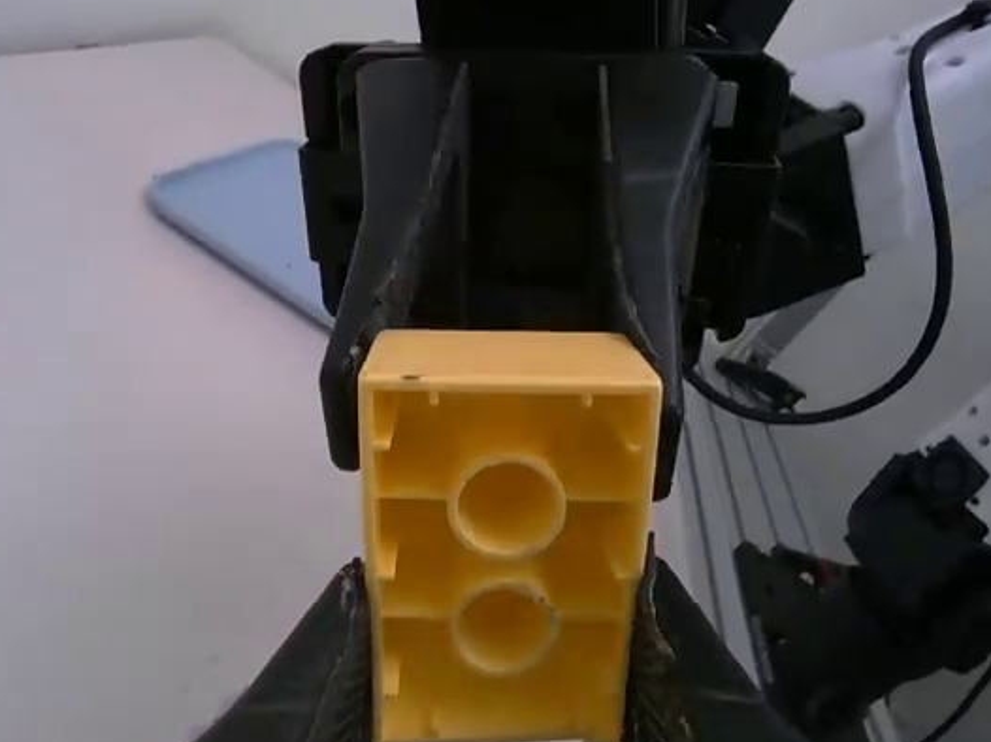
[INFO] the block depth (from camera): 8.1 centimetres
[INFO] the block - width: 3.1 centimetres
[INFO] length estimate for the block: 4.8 centimetres
